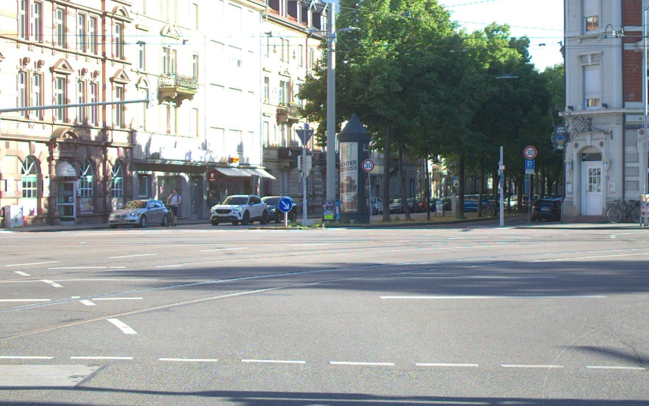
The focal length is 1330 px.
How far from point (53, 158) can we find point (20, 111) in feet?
13.1

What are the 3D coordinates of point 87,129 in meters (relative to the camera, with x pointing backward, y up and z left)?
(-69.31, 3.78, 12.33)

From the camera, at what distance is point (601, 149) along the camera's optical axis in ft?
193

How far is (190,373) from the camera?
1024 cm

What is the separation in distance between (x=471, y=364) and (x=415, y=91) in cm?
5998

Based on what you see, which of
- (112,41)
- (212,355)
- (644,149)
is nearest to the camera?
(212,355)

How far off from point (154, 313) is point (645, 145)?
45585 mm

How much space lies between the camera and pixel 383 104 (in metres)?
67.6

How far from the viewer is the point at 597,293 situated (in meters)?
17.8

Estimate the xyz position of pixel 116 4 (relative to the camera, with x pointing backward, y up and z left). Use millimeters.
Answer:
(-73630, 10873, 11496)

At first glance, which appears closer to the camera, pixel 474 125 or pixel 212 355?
pixel 212 355

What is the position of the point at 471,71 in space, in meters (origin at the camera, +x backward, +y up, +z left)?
(-69.27, 6.81, -7.68)

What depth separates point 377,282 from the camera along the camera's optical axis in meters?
19.0

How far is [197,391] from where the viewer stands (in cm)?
932

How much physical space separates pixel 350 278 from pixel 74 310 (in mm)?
5883

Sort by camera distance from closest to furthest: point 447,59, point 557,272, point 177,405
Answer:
point 177,405 → point 557,272 → point 447,59

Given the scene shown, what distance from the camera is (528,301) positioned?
1674cm

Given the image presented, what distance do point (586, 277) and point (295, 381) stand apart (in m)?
11.6

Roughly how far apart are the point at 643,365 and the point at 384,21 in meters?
57.6

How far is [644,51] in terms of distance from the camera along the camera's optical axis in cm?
5742

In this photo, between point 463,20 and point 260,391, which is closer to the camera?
point 260,391

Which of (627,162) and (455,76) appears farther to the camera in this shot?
(455,76)

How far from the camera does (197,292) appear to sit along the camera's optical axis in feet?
57.0
